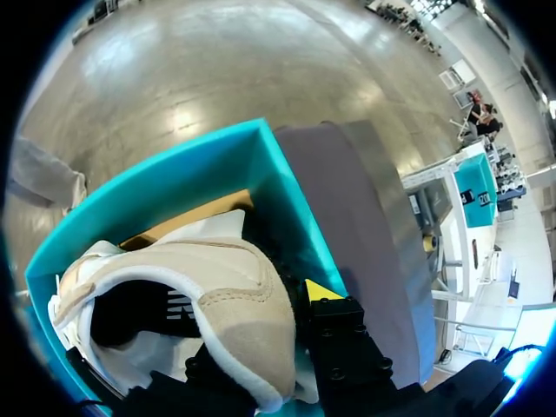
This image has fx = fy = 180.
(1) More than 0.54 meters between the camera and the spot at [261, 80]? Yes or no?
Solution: Yes.
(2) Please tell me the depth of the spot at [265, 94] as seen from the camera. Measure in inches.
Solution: 47 inches.
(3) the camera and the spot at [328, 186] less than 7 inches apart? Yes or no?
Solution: No.
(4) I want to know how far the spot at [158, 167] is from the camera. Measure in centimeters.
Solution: 10 centimeters.
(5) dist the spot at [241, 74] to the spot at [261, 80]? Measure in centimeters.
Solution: 18 centimeters.
